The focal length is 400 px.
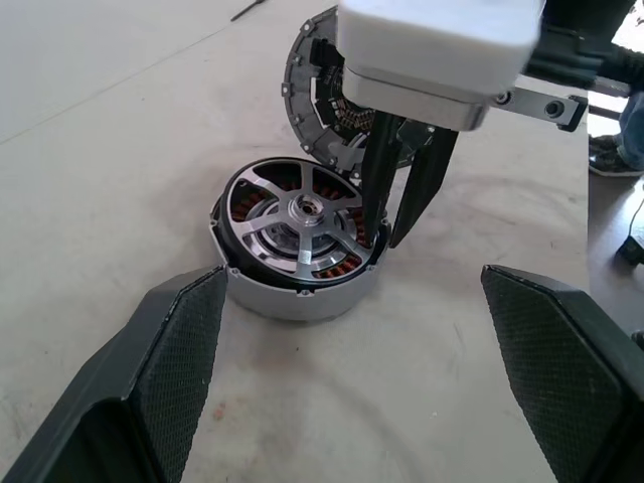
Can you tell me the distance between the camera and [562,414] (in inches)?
2.74

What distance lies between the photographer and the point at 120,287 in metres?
0.205

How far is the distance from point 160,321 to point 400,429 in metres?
0.133

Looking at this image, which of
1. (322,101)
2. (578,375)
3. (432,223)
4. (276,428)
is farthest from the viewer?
(432,223)

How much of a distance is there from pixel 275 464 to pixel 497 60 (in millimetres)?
155

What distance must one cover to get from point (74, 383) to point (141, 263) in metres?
0.167

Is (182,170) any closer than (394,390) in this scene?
No

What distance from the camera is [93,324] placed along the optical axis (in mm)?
189

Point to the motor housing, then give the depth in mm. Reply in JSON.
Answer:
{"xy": [291, 298], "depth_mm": 179}

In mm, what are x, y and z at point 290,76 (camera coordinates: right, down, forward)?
(-16, -83, 194)

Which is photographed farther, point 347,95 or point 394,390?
point 394,390

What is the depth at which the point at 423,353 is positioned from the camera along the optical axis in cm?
19.1

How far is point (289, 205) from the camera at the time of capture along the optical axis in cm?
19.9

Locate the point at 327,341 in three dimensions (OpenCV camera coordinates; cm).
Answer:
(0.2, 4.7, 19.2)

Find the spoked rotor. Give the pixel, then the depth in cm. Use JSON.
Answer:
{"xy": [302, 211], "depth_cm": 19.8}

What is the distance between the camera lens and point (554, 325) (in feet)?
0.234

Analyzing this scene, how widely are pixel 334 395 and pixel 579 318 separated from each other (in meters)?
0.126

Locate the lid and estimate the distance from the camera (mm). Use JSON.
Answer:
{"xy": [308, 91], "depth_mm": 195}

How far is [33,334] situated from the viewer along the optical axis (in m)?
0.184

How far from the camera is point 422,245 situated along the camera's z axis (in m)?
0.242
